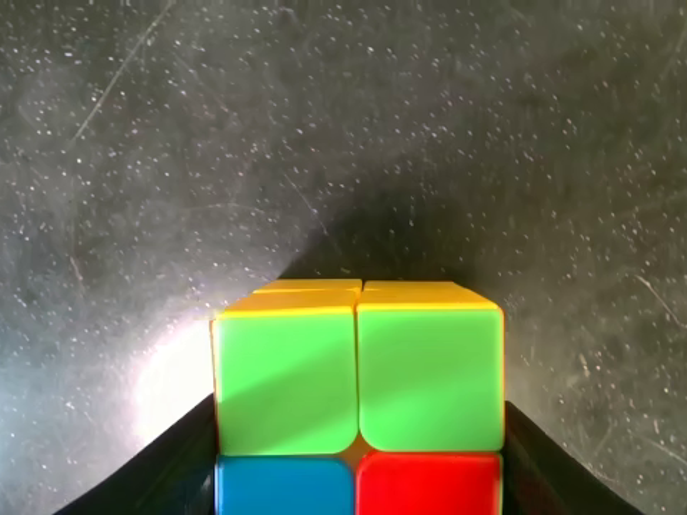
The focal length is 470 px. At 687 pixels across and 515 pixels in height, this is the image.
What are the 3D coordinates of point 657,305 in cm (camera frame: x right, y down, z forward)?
(8.7, 1.3, 12.5)

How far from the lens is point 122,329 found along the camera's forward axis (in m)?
0.136

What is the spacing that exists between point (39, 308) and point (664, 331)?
0.177 meters

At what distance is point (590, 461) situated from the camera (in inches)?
5.09

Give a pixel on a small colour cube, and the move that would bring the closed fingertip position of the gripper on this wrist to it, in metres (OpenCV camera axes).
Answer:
(358,385), offset (-0.001, -0.009, -0.017)

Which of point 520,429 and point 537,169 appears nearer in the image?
point 520,429

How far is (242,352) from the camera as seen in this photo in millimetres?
83

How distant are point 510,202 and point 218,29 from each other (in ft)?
0.304

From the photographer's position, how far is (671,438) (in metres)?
0.127

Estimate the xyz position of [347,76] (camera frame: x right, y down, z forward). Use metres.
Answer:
(0.001, -0.049, 0.128)

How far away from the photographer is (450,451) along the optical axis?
8.1cm

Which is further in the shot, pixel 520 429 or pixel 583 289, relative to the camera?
pixel 583 289

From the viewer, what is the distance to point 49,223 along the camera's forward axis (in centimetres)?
13.6

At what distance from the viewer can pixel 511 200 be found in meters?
0.127

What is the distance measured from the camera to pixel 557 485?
0.069 m

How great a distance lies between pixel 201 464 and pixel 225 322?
0.081 ft

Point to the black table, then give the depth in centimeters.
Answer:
(75, 170), 13.4 centimeters

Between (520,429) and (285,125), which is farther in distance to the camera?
(285,125)

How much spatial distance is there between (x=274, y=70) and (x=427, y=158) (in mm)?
48
